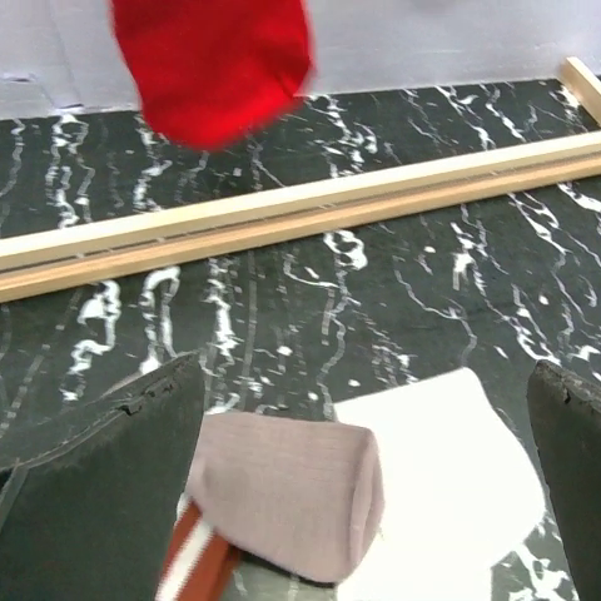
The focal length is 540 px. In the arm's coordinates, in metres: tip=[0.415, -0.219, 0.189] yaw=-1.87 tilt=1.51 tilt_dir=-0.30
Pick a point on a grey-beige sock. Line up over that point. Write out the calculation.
Grey-beige sock: pixel (284, 482)
Going straight down, the gripper lands at: (328, 524)
Offset right in the image: about -0.024 m
Offset up in the image: about 0.021 m
Image right, in the arm's axes = (cos(yaw), sin(yaw)) = (cos(-1.87), sin(-1.87)) = (-0.295, -0.956)
Image up, in the arm's axes = (-sin(yaw), cos(yaw)) = (0.956, -0.295)
Move = offset right * image right + offset up * image up = -0.024 * (-0.295, -0.956) + 0.021 * (0.956, -0.295) = (0.027, 0.017) m
New position = tip + move = (0.415, -0.219) + (0.027, 0.017) = (0.442, -0.202) m
Distance to move = sqrt(0.027^2 + 0.017^2) = 0.032 m
Already lined up (within 0.02 m)? 0.032 >= 0.02, so no
